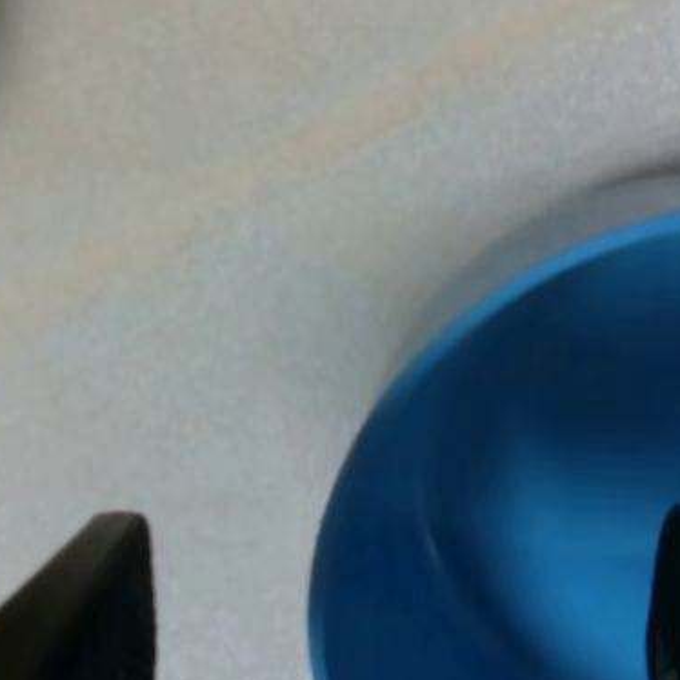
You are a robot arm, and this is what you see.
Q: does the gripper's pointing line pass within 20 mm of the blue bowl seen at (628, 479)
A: No
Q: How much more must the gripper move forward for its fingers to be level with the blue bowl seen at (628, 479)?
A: ~62 mm
